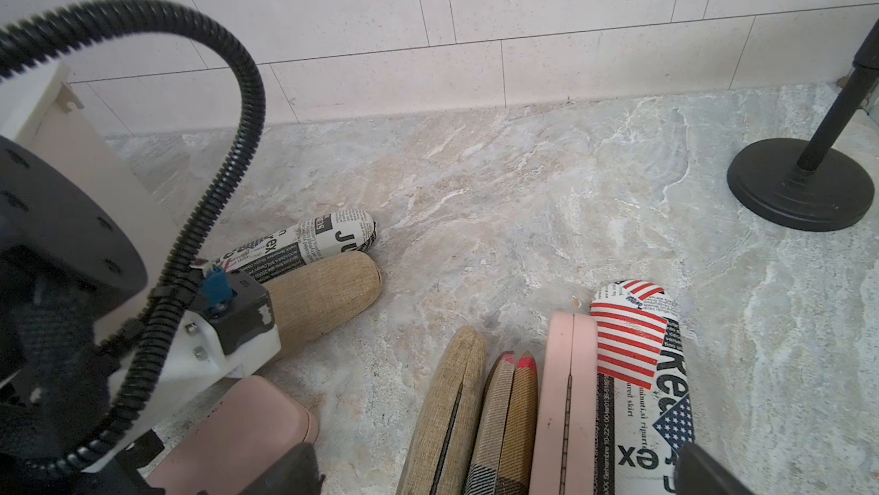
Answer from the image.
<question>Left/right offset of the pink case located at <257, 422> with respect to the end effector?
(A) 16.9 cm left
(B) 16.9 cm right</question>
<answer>A</answer>
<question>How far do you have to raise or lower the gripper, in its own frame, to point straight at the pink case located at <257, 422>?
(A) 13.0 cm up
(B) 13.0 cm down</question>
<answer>B</answer>
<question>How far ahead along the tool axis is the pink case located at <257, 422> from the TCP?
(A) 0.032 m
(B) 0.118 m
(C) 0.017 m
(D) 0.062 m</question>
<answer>B</answer>
